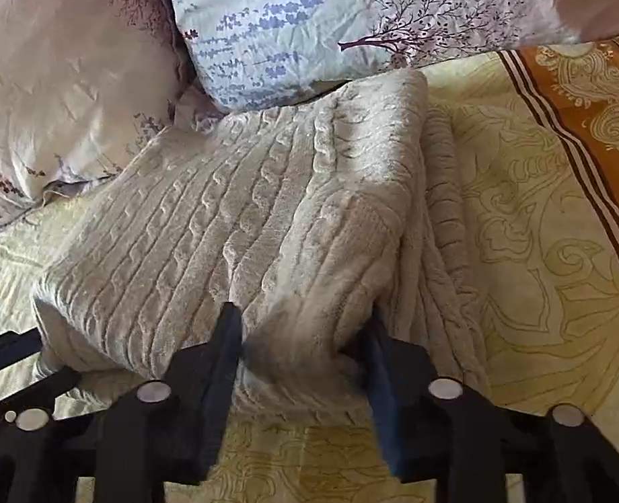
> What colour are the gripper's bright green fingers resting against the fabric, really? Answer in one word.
Black
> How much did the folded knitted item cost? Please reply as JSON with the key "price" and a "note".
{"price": null, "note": "The price can't be told from the photo."}
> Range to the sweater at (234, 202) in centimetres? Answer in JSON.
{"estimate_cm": 20.1}
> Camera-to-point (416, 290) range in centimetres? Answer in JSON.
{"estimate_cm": 14.1}
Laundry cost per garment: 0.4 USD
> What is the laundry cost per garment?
0.4 USD per garment
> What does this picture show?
A black two-fingered gripper is at a folded, beige cable-knit item lying on a yellow patterned sheet, with printed pillows behind it.
